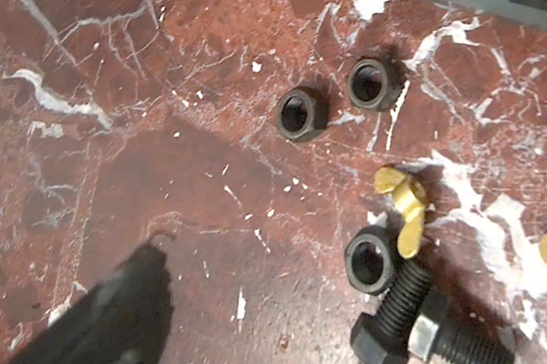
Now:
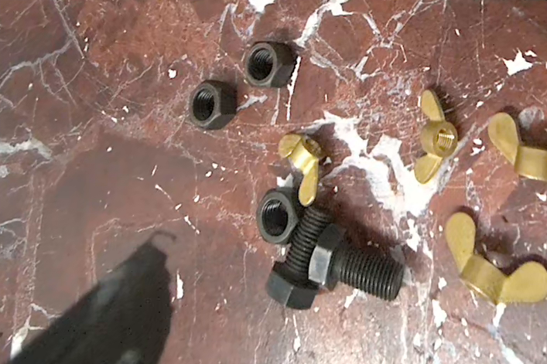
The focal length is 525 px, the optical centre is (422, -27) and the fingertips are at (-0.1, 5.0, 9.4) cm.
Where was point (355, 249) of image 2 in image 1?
[463, 325]
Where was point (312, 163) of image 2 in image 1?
[417, 210]
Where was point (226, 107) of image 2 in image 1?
[318, 121]
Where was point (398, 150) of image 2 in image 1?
[520, 216]
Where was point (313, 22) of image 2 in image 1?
[429, 45]
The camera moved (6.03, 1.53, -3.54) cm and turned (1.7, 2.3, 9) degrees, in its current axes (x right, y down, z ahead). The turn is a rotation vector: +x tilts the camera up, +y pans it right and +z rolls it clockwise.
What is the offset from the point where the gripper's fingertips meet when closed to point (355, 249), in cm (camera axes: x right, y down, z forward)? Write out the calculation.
In image 1: (463, 325)
Lens distortion: small
Corrected for the turn = (463, 325) rotated by (-1.7, -2.3, -9) degrees = (499, 337)
Disparity in x = 499 − 355 = 144 px
Pixels from centre = 499 − 422 = 77 px
Depth = (focal length × move right − pixels from centre × move ahead) ÷ disparity = (525 × 6.03 − 77 × (-3.54)) ÷ 144 = (3165.75 − (-272.58)) ÷ 144 = 3438.33 ÷ 144 = 23.9 cm
Right of the camera ≈ -3.0 cm
Down from the camera ≈ 11.8 cm
From the fingertips = (right, down, depth) − fingertips = (-3.0, 11.8, 23.9) − (-0.1, 5.0, 9.4) = (-2.9, 6.8, 14.5) cm
If I closed now, would that point be between the fingertips? no
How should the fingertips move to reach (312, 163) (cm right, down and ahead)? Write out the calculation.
In image 1: (417, 210)
Lens distortion: small
Corrected for the turn = (417, 210) rotated by (-1.7, -2.3, -9) degrees = (435, 228)
Disparity in x = 435 − 312 = 123 px
Pixels from centre = 435 − 422 = 13 px
Depth = (focal length × move right − pixels from centre × move ahead) ÷ disparity = (525 × 6.03 − 13 × (-3.54)) ÷ 123 = (3165.75 − (-46.02)) ÷ 123 = 3211.77 ÷ 123 = 26.1 cm
Right of the camera ≈ -5.5 cm
Down from the camera ≈ 8.9 cm
From the fingertips = (right, down, depth) − fingertips = (-5.5, 8.9, 26.1) − (-0.1, 5.0, 9.4) = (-5.4, 3.9, 16.7) cm
If I closed now, would that point be between the fingertips? no
